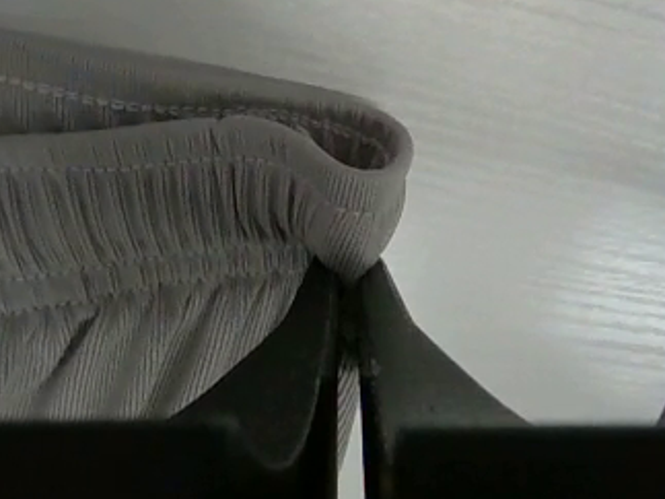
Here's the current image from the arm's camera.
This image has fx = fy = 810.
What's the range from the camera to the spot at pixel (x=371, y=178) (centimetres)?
14.2 cm

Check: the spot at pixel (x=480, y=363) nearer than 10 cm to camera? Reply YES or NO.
NO

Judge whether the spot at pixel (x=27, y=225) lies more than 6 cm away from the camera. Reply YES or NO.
YES

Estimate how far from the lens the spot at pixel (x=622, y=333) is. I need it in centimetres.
19.8 cm

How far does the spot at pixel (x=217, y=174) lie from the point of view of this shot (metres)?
0.147 m

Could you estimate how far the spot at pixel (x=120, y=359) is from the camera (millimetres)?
163 mm

